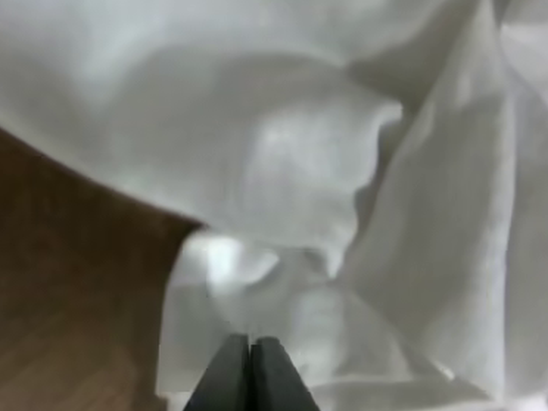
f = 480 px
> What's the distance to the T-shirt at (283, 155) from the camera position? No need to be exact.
0.11 metres.
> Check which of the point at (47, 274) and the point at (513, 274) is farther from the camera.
The point at (513, 274).
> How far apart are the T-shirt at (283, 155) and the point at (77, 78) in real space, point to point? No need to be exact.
0.05 metres.
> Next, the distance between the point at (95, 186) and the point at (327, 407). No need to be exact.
0.08 metres.
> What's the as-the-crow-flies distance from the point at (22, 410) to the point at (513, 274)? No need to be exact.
0.13 metres.
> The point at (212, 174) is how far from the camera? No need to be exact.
0.11 metres.
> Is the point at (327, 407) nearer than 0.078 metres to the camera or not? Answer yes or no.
No.
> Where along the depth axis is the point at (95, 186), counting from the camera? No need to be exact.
0.10 metres.
